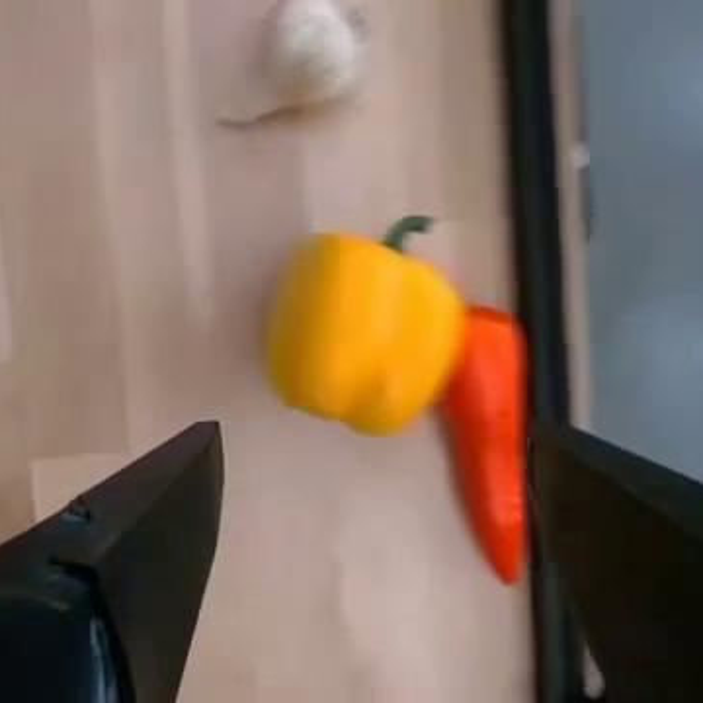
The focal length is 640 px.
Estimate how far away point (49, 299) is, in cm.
29.0
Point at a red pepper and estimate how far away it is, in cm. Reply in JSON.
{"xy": [489, 411], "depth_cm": 28.2}
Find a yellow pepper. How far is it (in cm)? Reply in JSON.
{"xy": [368, 323], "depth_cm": 23.9}
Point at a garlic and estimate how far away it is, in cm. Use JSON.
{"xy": [315, 40], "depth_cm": 25.4}
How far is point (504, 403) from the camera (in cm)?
28.3
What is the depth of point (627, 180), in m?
0.317
